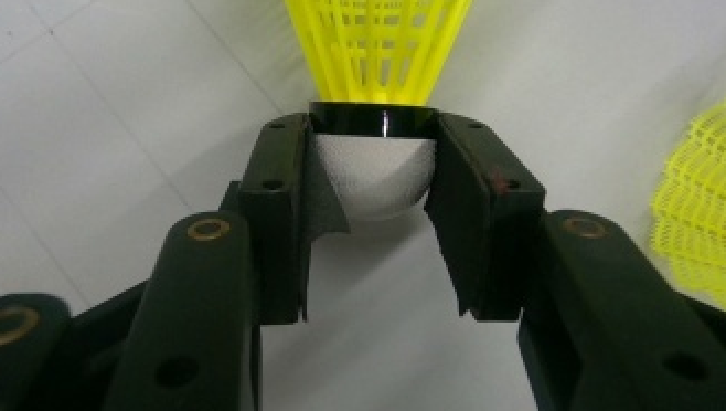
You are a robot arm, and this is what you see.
point (396, 127) depth from viewpoint:
82 millimetres
closer to camera (point (168, 40) vs the yellow shuttlecock near (380, 25)):
the yellow shuttlecock near (380, 25)
sensor-to-point (541, 118) distance:
124 millimetres
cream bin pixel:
cream bin not visible
